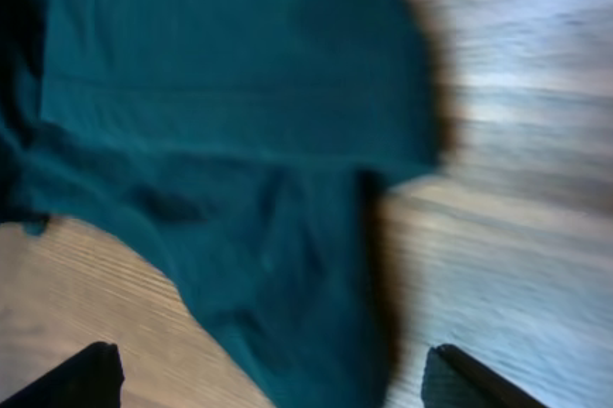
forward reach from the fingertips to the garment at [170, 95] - 11 cm.
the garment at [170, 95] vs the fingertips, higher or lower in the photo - Higher.
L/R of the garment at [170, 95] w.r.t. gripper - Left.
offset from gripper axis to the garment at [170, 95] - Left 4 cm; up 3 cm.
